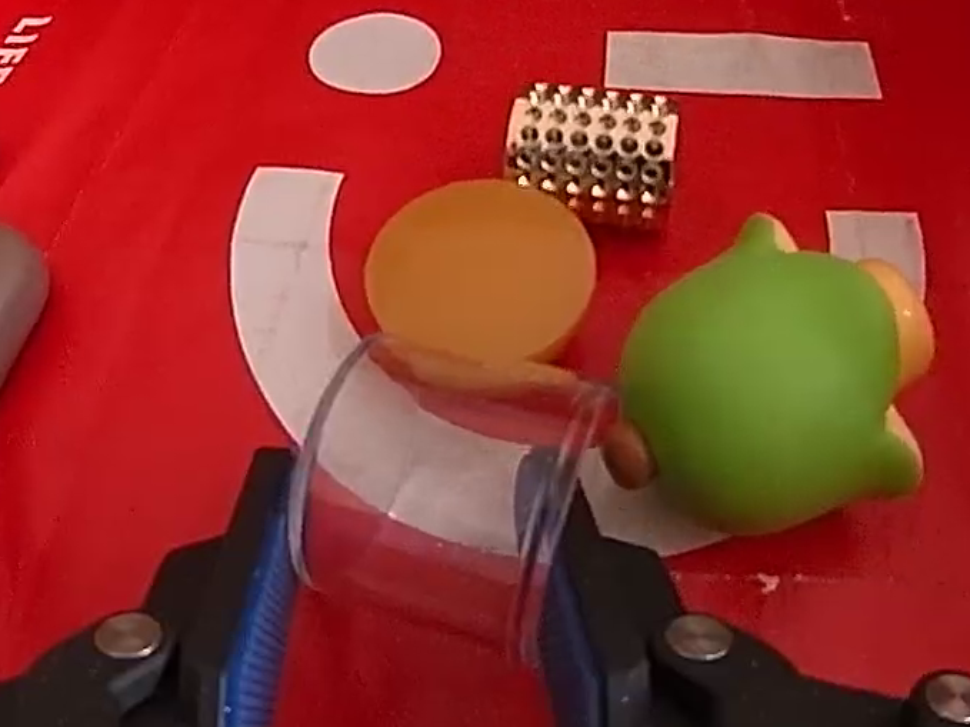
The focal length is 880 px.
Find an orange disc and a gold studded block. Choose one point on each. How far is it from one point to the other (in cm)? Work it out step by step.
Orange disc: at (479, 269), depth ≈ 14.2 cm
Gold studded block: at (590, 146), depth ≈ 15.0 cm
Offset across the image ≈ 2.9 cm
Depth offset = 15.0 - 14.2 = 0.8 cm
Total distance = √(offset across the image² + depth offset²) = √(2.9² + 0.8²) = 3.0 cm
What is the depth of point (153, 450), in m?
0.15
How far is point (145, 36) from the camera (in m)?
0.23
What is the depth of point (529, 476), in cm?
10.3
